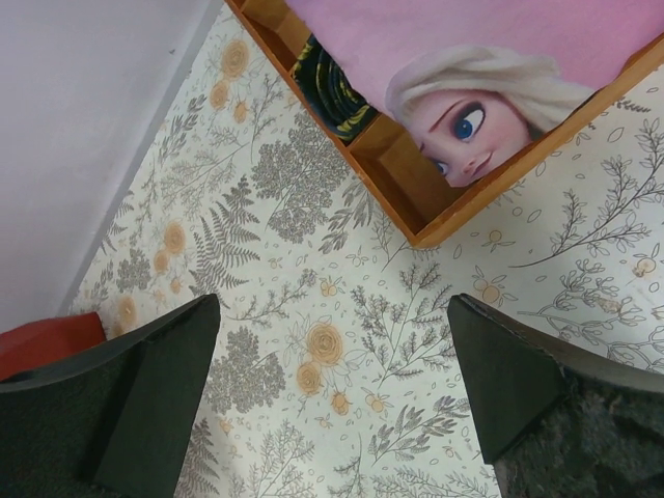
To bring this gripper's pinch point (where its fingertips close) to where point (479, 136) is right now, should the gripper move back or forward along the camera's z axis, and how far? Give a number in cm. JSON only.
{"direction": "forward", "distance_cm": 6.8}

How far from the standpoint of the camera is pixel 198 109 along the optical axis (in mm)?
453

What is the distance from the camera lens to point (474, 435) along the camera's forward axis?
1.005 feet

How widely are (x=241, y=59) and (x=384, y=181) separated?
223 millimetres

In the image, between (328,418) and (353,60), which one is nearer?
(353,60)

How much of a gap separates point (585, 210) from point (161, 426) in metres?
0.270

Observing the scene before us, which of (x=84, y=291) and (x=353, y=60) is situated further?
(x=84, y=291)

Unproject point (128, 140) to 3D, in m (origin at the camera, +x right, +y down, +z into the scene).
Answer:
(-0.267, -0.146, 0.518)

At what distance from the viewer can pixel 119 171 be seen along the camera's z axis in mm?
542

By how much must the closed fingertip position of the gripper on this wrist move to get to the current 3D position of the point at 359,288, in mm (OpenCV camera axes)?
(21, 12, 205)

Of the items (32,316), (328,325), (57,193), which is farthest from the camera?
(32,316)

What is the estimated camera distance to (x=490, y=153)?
0.732 feet

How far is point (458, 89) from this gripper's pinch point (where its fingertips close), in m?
0.139

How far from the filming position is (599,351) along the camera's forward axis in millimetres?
260

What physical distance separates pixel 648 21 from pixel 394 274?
21.7cm

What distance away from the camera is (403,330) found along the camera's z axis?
334mm

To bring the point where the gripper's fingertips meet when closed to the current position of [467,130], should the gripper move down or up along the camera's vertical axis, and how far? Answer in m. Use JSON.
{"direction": "up", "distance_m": 0.085}

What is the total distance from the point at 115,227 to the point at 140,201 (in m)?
0.070

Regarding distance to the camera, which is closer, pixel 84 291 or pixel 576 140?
pixel 576 140

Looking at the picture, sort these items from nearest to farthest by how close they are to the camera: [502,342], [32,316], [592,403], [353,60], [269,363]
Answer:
[592,403]
[502,342]
[353,60]
[269,363]
[32,316]

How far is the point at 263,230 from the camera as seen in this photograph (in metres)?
0.410

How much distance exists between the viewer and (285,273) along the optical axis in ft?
1.306

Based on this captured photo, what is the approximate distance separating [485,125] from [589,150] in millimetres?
95

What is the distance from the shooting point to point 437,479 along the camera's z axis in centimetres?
32.4

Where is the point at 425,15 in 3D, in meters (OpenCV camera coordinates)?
(0.049, -0.129, 0.217)

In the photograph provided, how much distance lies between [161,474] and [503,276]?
0.253 metres

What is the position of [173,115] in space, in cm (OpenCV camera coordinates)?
(-19.2, -16.3, 47.7)
